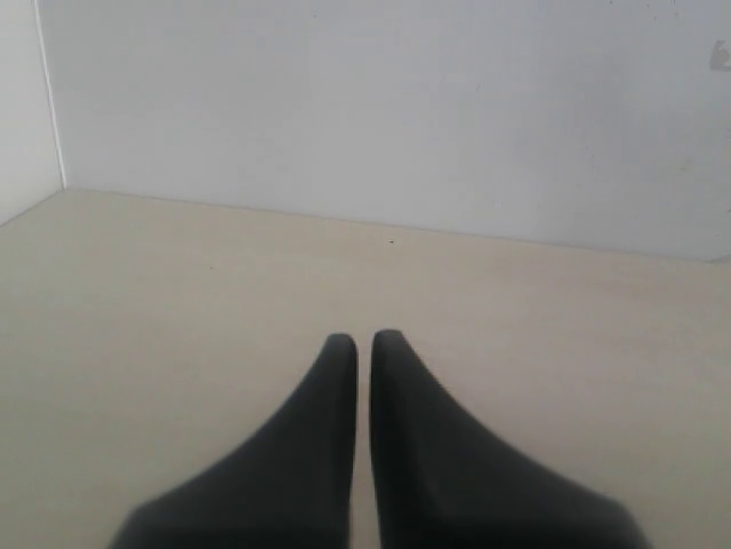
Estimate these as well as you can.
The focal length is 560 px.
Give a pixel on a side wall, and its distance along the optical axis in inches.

column 21, row 103, 24.9 inches

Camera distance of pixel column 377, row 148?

Maybe 25.7 inches.

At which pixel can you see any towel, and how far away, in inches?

I can't see the towel here.

